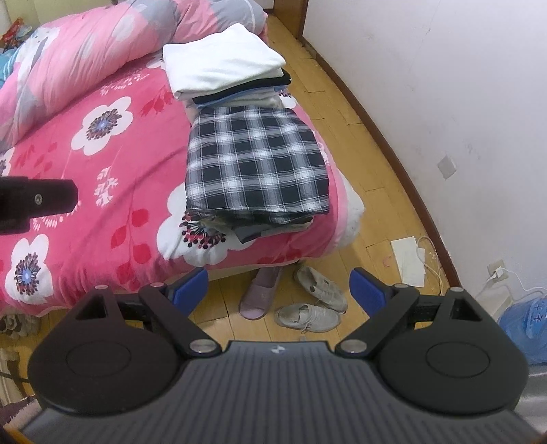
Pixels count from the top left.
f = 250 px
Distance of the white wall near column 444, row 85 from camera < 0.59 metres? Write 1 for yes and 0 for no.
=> 0
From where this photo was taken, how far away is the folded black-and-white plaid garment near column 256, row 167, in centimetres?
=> About 42.1 centimetres
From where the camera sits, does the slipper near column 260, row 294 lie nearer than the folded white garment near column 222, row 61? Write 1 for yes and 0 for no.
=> 0
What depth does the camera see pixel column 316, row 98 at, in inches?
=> About 61.4 inches
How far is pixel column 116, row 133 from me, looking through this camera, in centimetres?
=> About 59.4 centimetres
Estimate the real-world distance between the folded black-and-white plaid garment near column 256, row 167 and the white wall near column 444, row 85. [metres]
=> About 0.944 metres
